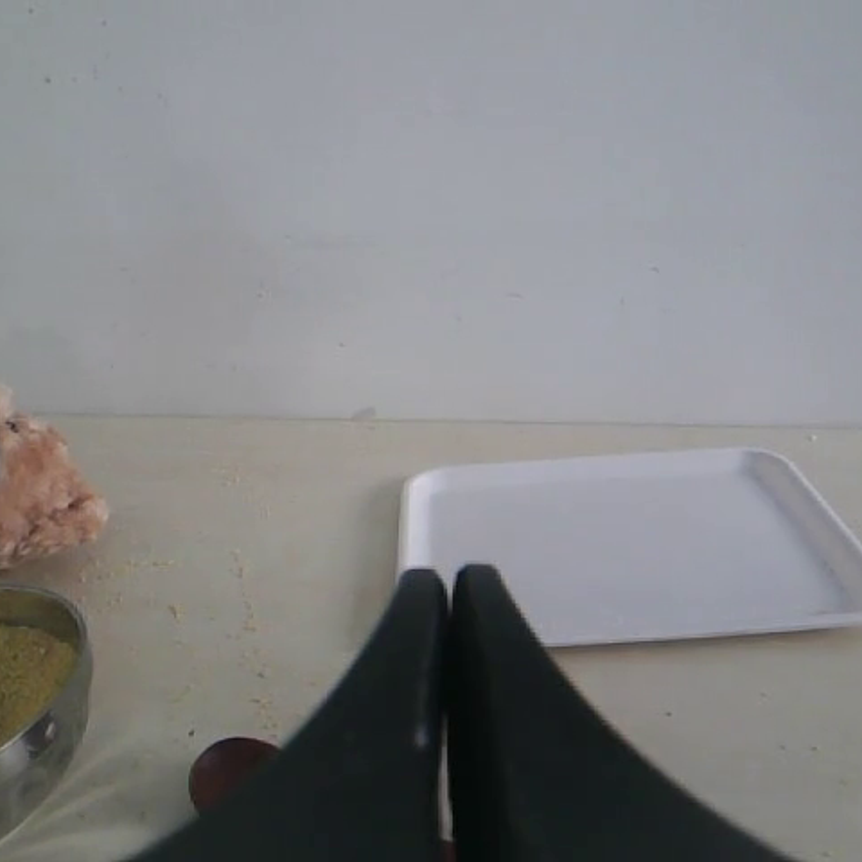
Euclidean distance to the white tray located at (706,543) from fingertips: 17.5 inches
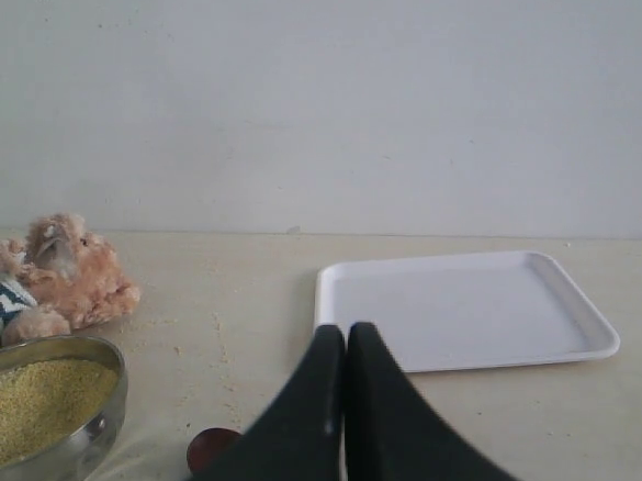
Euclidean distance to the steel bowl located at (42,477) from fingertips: 11.5 inches
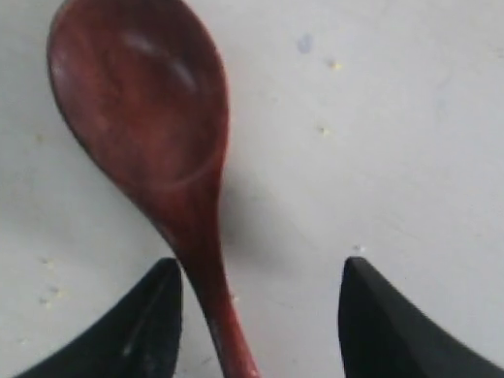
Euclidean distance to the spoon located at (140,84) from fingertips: 2.3 inches
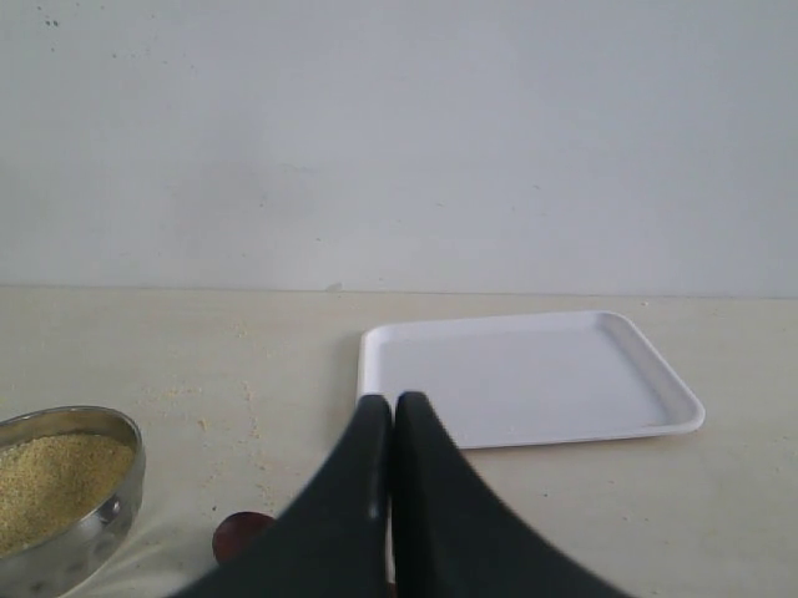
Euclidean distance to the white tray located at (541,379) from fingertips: 17.2 inches
